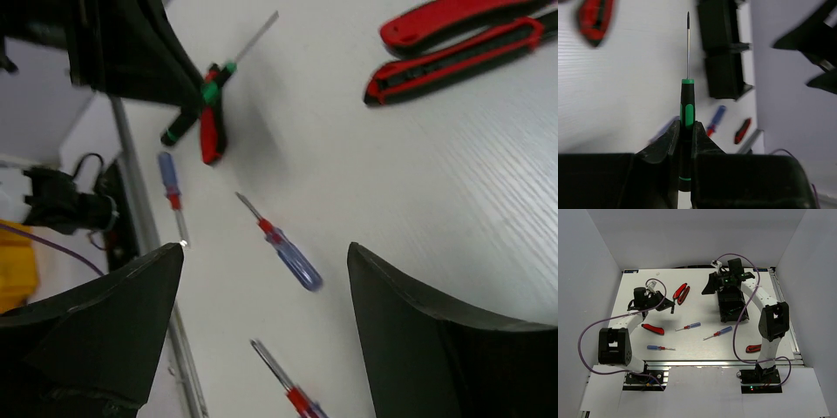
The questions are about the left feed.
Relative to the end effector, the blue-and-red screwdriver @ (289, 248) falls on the right.
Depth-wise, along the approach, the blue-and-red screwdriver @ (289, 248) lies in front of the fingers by 126 millimeters.
